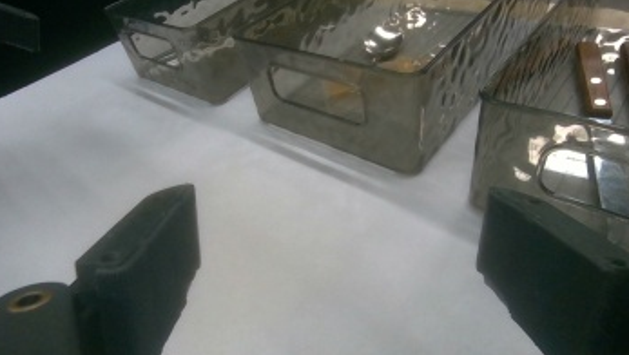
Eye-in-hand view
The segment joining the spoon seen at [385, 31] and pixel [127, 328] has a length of 0.366 metres.
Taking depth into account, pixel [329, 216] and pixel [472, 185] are 0.086 metres apart.
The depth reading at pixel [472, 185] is 0.229 metres.
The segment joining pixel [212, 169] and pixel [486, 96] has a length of 0.198 metres.
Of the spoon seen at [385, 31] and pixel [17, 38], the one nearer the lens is pixel [17, 38].
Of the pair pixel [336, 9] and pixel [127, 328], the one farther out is pixel [336, 9].
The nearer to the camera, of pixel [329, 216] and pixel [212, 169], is pixel [329, 216].
